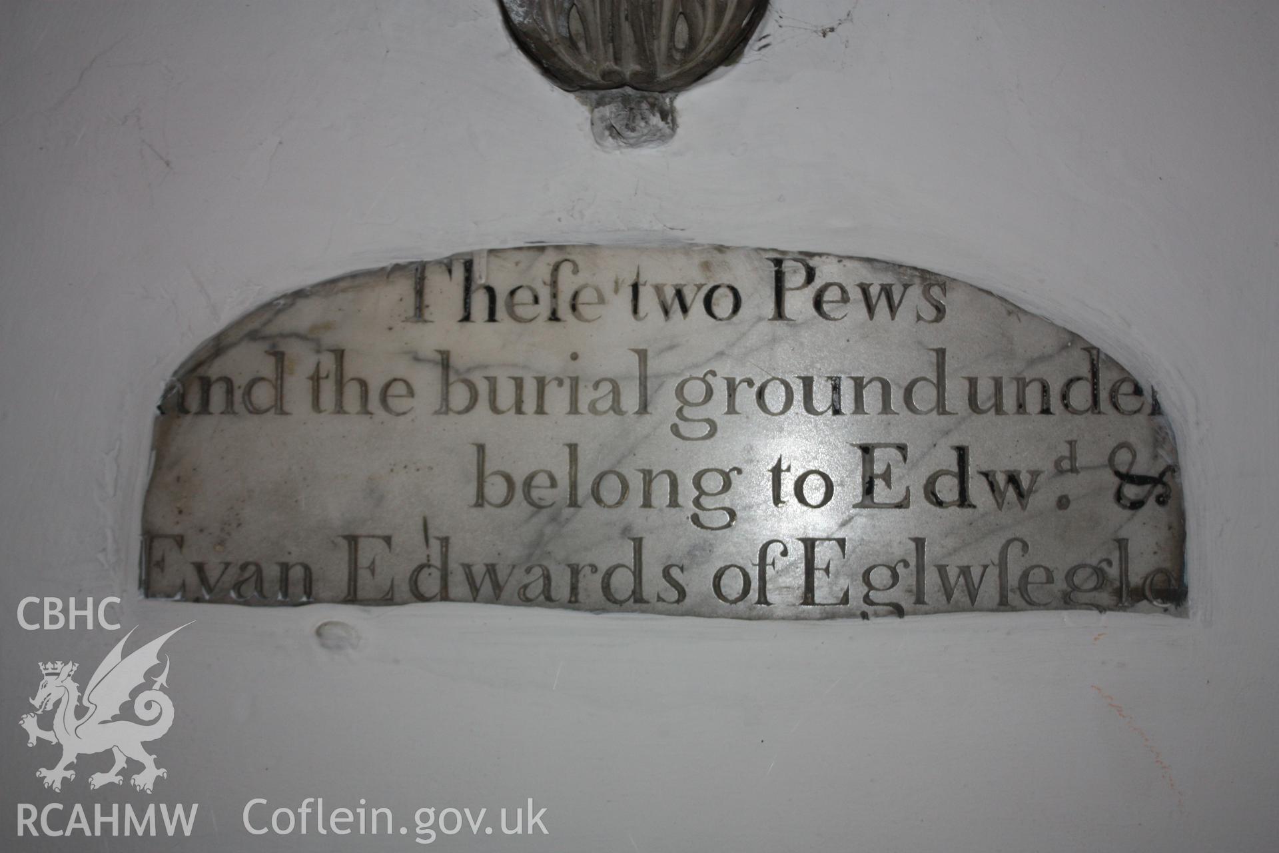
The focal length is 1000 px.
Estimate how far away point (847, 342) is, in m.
0.593
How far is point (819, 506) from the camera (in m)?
0.588
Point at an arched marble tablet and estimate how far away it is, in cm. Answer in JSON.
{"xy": [663, 446], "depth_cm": 59.0}
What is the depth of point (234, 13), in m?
0.614
